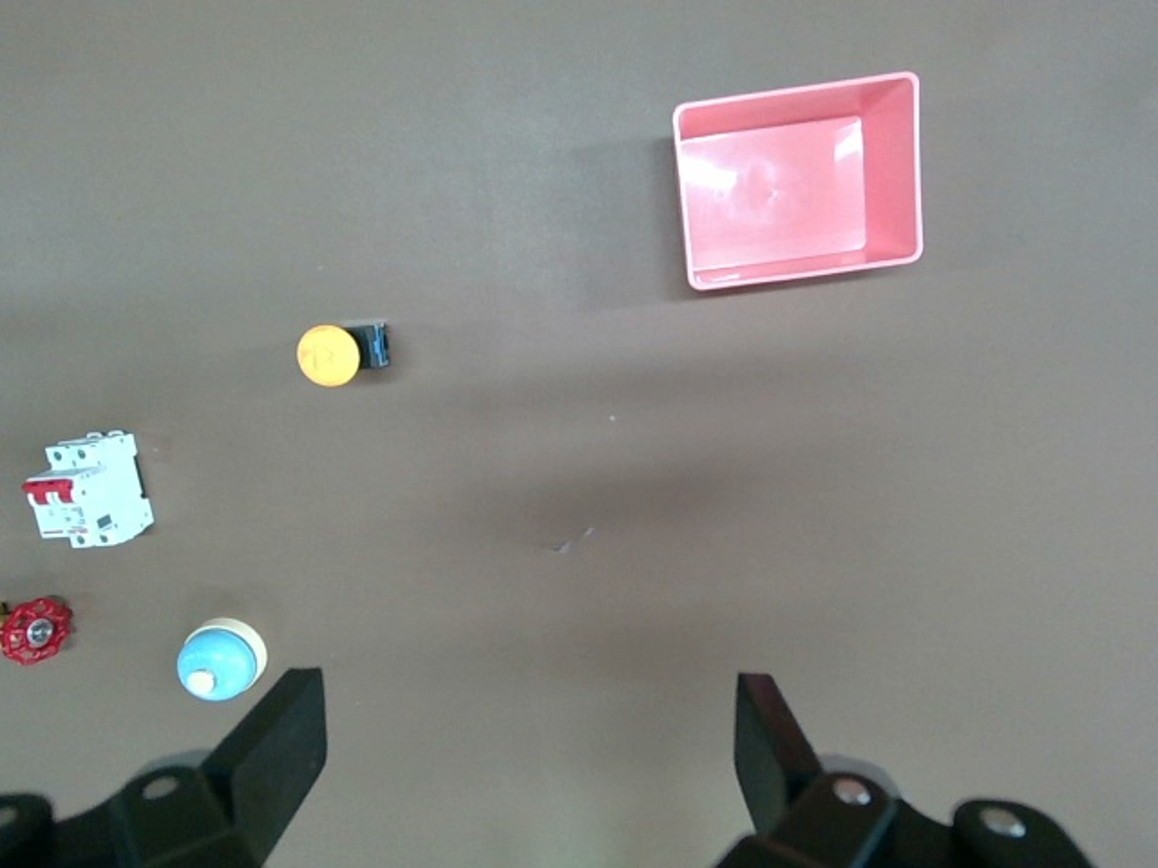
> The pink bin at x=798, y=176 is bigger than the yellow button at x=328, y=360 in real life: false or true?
true
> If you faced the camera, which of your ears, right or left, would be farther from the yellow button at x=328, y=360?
left
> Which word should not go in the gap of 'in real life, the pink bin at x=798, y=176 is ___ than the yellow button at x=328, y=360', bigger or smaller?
smaller
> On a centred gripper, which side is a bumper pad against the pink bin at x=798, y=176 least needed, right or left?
left
